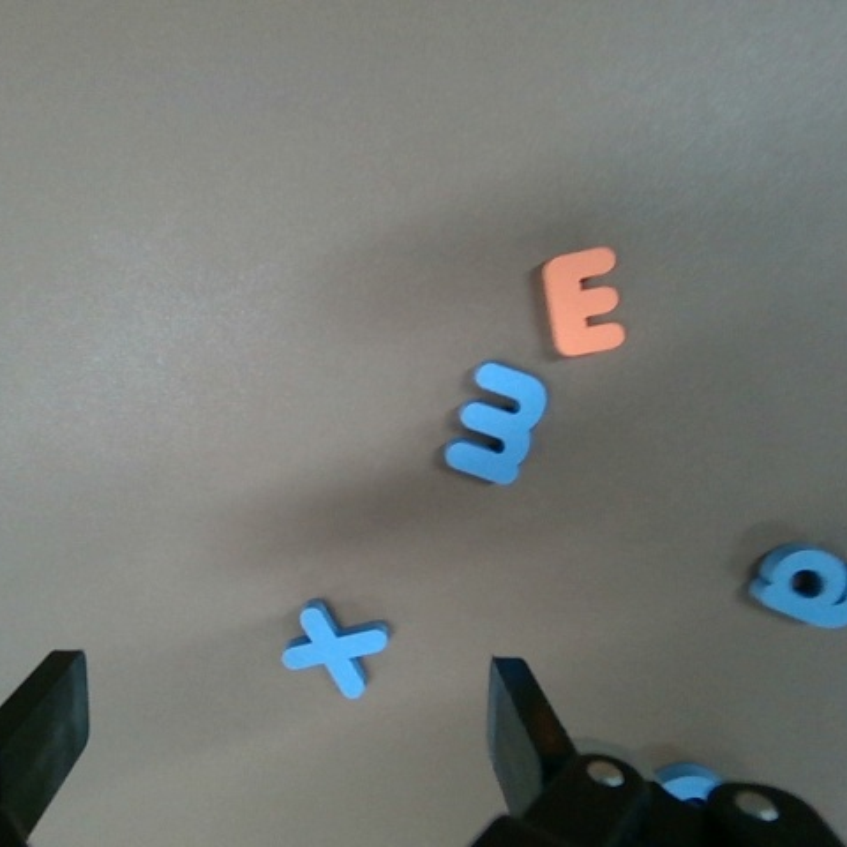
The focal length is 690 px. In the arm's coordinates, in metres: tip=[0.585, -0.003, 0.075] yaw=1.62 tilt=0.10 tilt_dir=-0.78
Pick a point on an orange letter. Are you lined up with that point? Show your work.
Orange letter: at (570, 304)
Where the gripper would land: (320, 569)
Gap right in the picture ≈ 0.082 m
Gap up in the picture ≈ 0.092 m
Picture right, in the arm's axes = (cos(yaw), sin(yaw)) = (cos(1.62), sin(1.62)) = (-0.049, 0.999)
Picture up, in the arm's axes = (-sin(yaw), cos(yaw)) = (-0.999, -0.049)
Move = gap right * picture right + gap up * picture up = 0.082 * (-0.049, 0.999) + 0.092 * (-0.999, -0.049) = (-0.096, 0.077) m
Goal = tip + move = (0.585, -0.003) + (-0.096, 0.077) = (0.489, 0.074) m
Length of the move = sqrt((-0.096)^2 + 0.077^2) = 0.123 m
Lined up (within 0.02 m)? 0.123 >= 0.02, so no
